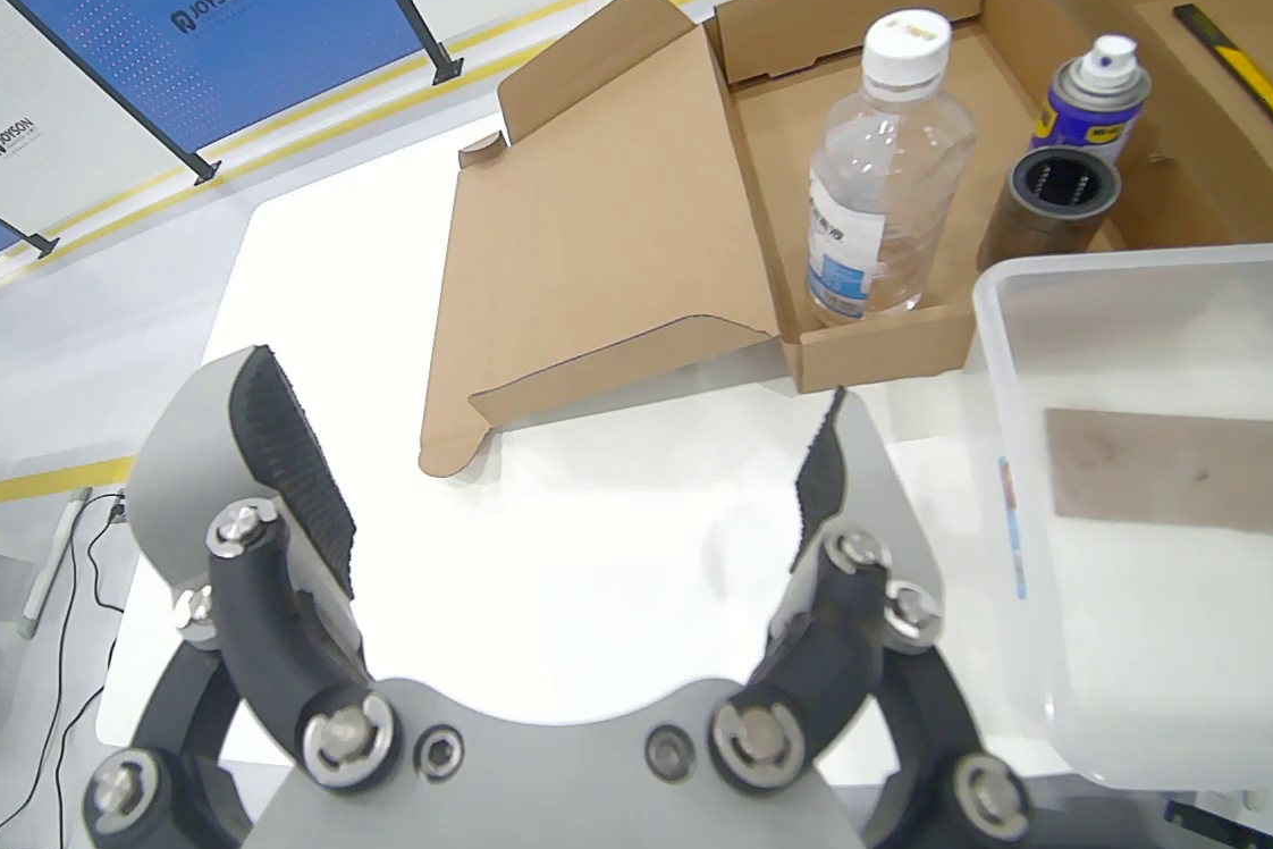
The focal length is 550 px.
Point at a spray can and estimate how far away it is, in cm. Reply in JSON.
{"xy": [1097, 92], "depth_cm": 25.0}
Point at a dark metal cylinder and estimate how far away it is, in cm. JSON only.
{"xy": [1057, 196], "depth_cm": 27.4}
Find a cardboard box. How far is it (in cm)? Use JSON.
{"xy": [634, 238], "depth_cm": 38.1}
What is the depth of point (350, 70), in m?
2.41
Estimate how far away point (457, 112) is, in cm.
214.4
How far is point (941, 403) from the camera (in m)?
0.30
